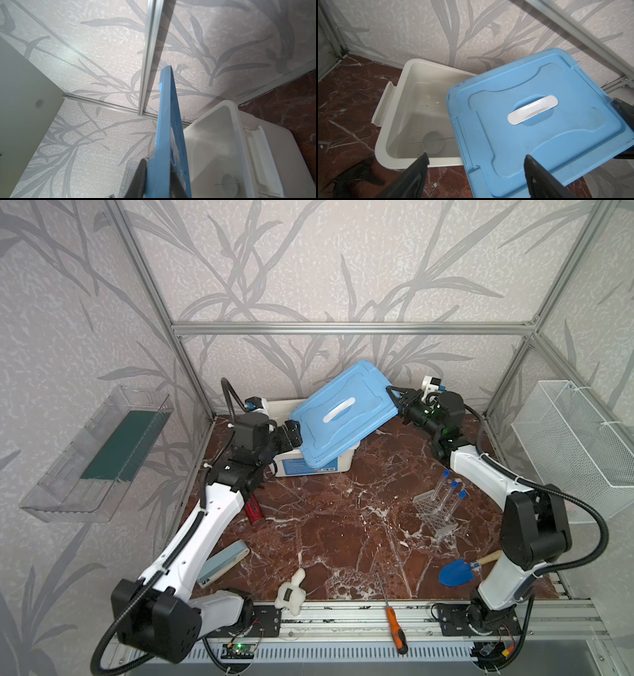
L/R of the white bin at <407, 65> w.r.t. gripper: Left.
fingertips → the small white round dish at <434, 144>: 29.8 cm.
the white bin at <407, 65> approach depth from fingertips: 21.7 cm.
